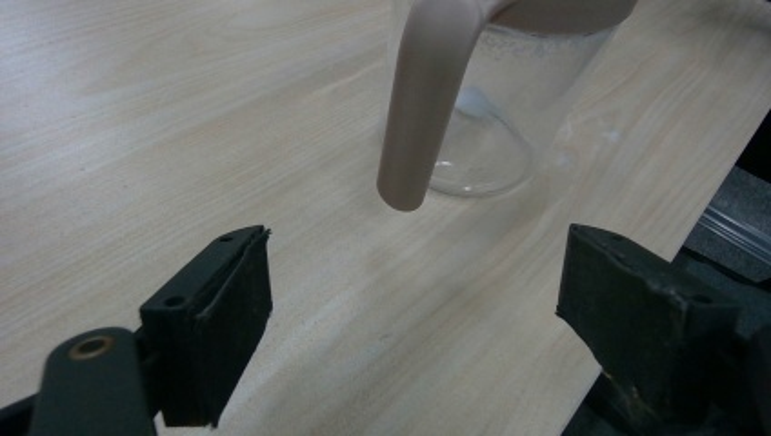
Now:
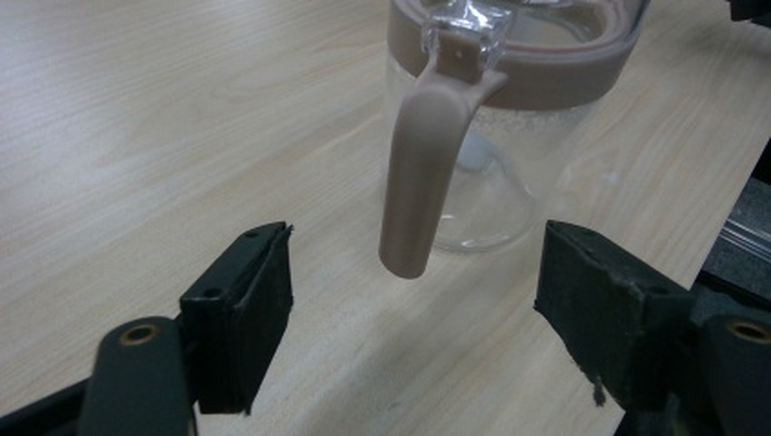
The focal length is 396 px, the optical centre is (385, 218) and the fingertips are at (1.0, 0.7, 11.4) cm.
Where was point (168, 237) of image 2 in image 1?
[158, 166]
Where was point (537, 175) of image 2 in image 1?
[539, 121]
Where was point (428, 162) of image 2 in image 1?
[435, 75]
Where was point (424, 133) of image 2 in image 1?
[433, 40]
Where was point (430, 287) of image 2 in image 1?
[425, 228]
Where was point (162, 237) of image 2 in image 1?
[152, 166]
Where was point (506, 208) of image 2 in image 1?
[505, 156]
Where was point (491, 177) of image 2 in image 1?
[491, 125]
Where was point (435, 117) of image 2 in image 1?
[445, 19]
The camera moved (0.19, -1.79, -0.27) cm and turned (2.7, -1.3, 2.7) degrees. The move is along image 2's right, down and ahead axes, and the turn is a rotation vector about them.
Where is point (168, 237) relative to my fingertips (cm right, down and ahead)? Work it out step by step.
Match in image 1: (158, 166)
Lens distortion: small
Without the rotation = (158, 166) rotated by (-2.7, 1.3, -2.7) degrees = (169, 196)
Shift in y = 196 - 237 = -41 px
Pixels from centre = 196 - 218 = -22 px
Depth = (focal length × move down - pixels from centre × move ahead) / shift = (396 × (-1.79) - (-22) × (-0.27)) / (-41) = (-708.84 - 5.94) / (-41) = -714.78 / (-41) = 17.4 cm
Right of the camera = (x - centre x) × depth / focal length = (168 - 385) × 17.4 / 396 = -9.5 cm
Down from the camera = (y - centre y) × depth / focal length = (237 - 218) × 17.4 / 396 = 0.8 cm
From the fingertips = (right, down, depth) - fingertips = (-9.5, 0.8, 17.4) - (1.0, 0.7, 11.4) = (-10.5, 0.1, 6.0) cm
Is that point where the fingertips would close? no
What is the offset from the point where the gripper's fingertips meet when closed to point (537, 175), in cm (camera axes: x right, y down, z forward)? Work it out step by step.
Match in image 1: (539, 121)
Lens distortion: small
Without the rotation = (539, 121) rotated by (-2.7, 1.3, -2.7) degrees = (543, 132)
Shift in y = 132 - 175 = -43 px
Pixels from centre = 132 - 218 = -86 px
Depth = (focal length × move down - pixels from centre × move ahead) / shift = (396 × (-1.79) - (-86) × (-0.27)) / (-43) = (-708.84 - 23.22) / (-43) = -732.06 / (-43) = 17.0 cm
Right of the camera = (x - centre x) × depth / focal length = (537 - 385) × 17.0 / 396 = 6.5 cm
Down from the camera = (y - centre y) × depth / focal length = (175 - 218) × 17.0 / 396 = -1.8 cm
From the fingertips = (right, down, depth) - fingertips = (6.5, -1.8, 17.0) - (1.0, 0.7, 11.4) = (5.5, -2.5, 5.6) cm
Is that point where the fingertips would close? no
